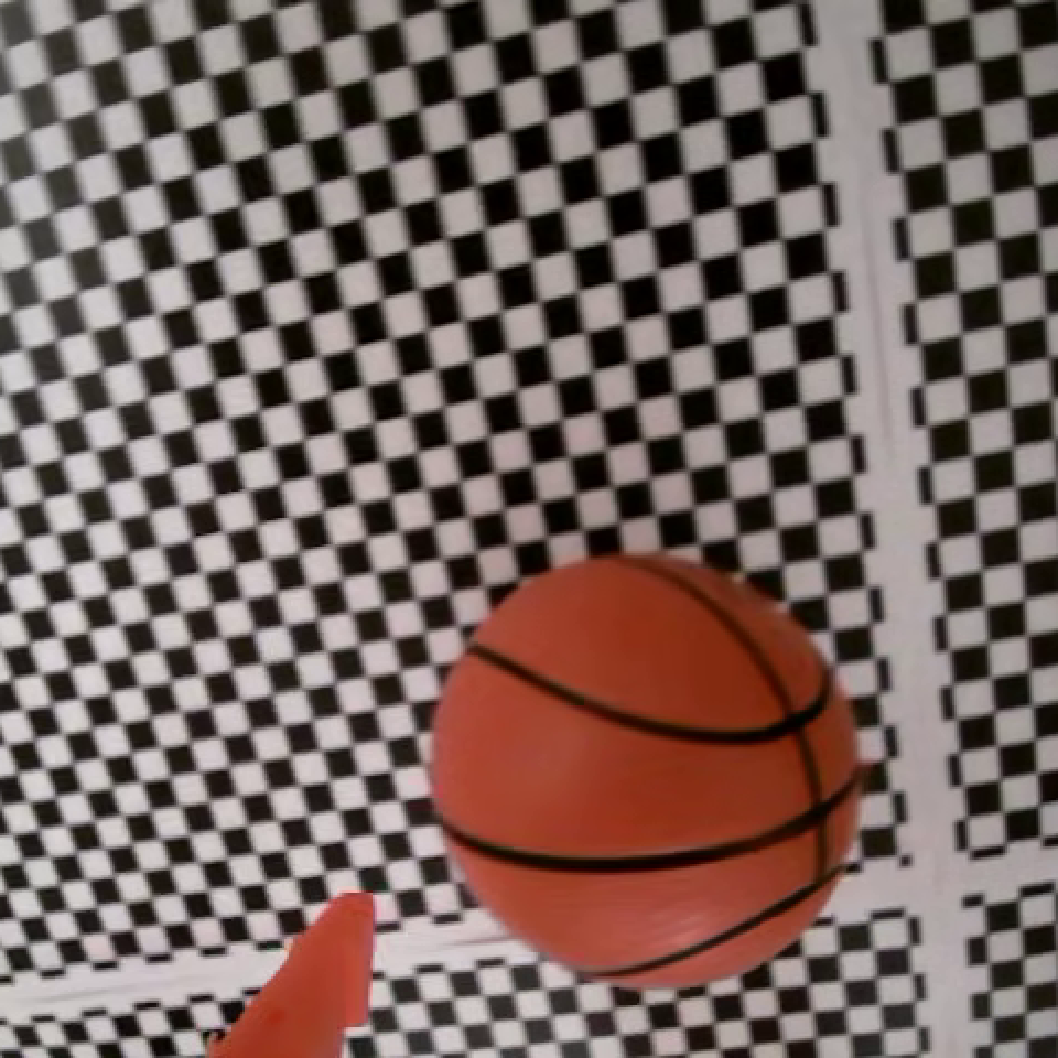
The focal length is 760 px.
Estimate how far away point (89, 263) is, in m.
0.143
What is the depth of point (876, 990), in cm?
16.4
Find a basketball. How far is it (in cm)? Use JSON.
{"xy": [646, 759], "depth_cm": 9.3}
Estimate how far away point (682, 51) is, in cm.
12.7
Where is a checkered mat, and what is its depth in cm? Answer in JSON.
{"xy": [102, 441], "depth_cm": 15.1}
